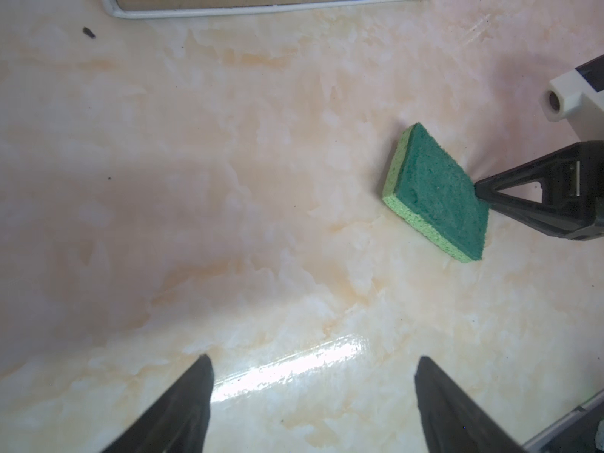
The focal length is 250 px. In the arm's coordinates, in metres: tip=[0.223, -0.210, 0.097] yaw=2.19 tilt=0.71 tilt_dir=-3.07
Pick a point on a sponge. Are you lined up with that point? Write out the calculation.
Sponge: at (442, 196)
Spot straight below the gripper: (263, 318)
Error right in the image: about 0.151 m
Error up in the image: about 0.089 m
Image right, in the arm's axes = (cos(yaw), sin(yaw)) = (cos(2.19), sin(2.19)) = (-0.580, 0.814)
Image up, in the arm's axes = (-sin(yaw), cos(yaw)) = (-0.814, -0.580)
Move = error right * image right + error up * image up = 0.151 * (-0.580, 0.814) + 0.089 * (-0.814, -0.580) = (-0.160, 0.071) m
Goal = tip + move = (0.223, -0.210) + (-0.160, 0.071) = (0.063, -0.139) m
Distance to move = sqrt((-0.160)^2 + 0.071^2) = 0.175 m
Lined up (within 0.02 m)? 0.175 >= 0.02, so no
